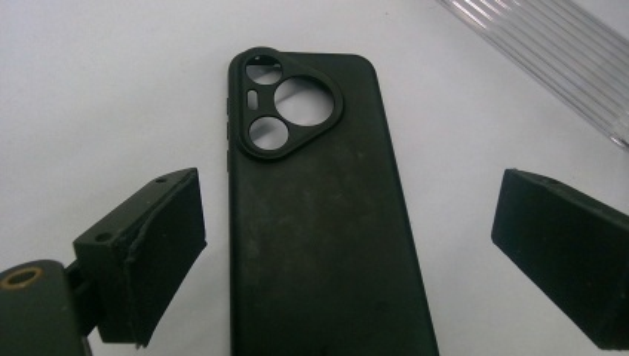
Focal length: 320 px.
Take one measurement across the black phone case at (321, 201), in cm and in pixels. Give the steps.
True size ≈ 7.5 cm
Endpoints: (231, 203), (403, 200)
Size in the image = sqrt((403 - 231)^2 + (203 - 200)^2) = 172 px
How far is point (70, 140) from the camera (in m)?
0.143
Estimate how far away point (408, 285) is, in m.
0.129
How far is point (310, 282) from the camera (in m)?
0.125
